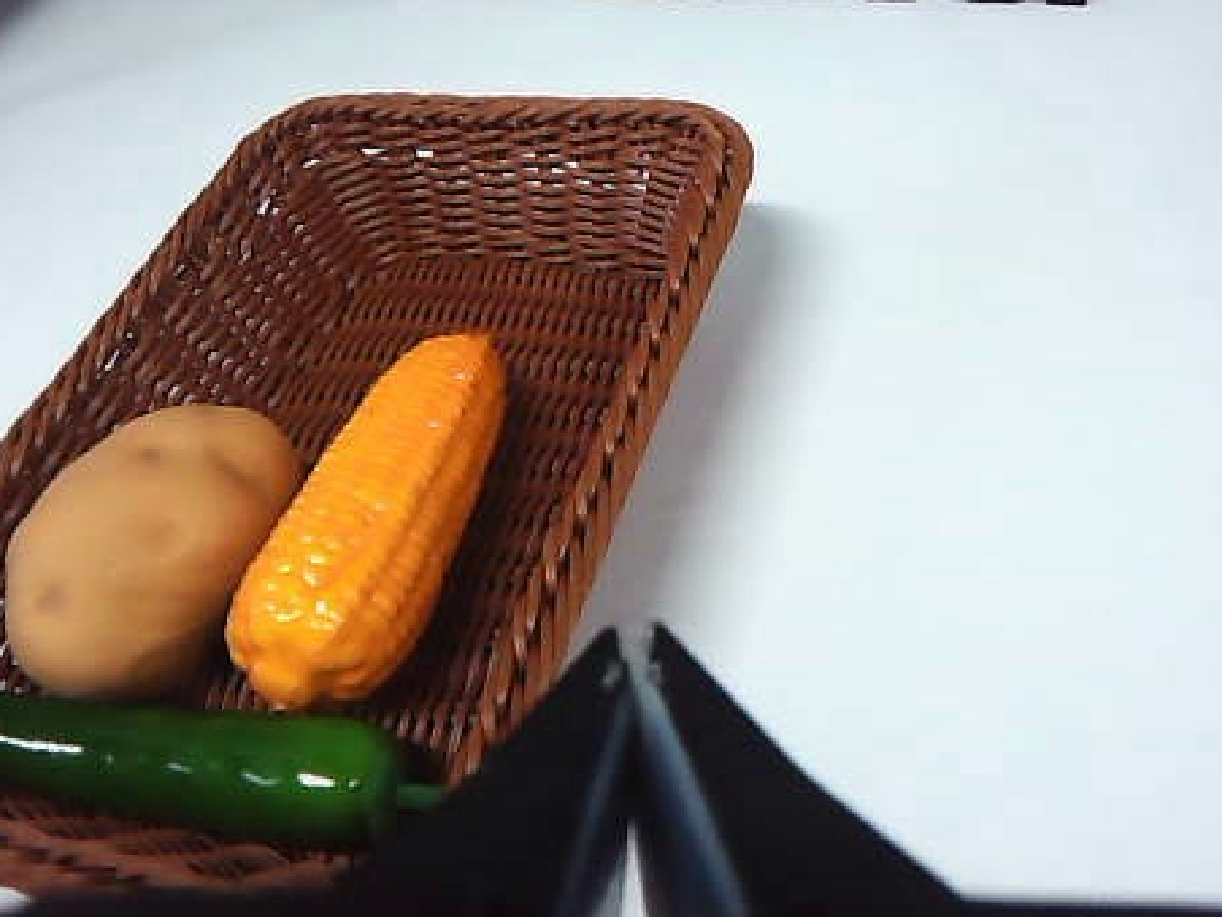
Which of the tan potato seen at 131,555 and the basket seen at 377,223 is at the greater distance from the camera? basket
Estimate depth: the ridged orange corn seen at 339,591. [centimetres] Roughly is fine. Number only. 31
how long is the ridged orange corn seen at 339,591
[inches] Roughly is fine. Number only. 5
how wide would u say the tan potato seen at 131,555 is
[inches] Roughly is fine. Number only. 2
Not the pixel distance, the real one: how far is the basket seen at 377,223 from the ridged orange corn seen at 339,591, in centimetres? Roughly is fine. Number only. 20
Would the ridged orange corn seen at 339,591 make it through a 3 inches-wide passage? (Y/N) Y
